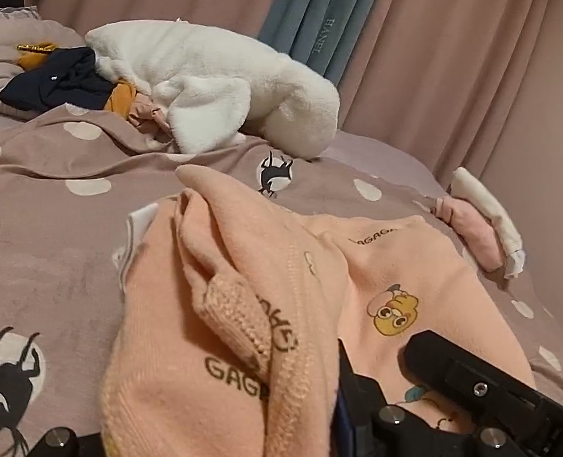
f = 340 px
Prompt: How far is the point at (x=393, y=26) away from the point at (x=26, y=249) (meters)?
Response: 1.439 m

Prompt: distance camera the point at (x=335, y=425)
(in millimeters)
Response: 81 mm

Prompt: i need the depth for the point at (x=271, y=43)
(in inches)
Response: 47.7 in

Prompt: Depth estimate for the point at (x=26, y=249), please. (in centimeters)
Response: 24.8 cm

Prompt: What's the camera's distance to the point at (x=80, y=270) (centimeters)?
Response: 25.7 cm

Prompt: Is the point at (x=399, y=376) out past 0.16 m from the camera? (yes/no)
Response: no

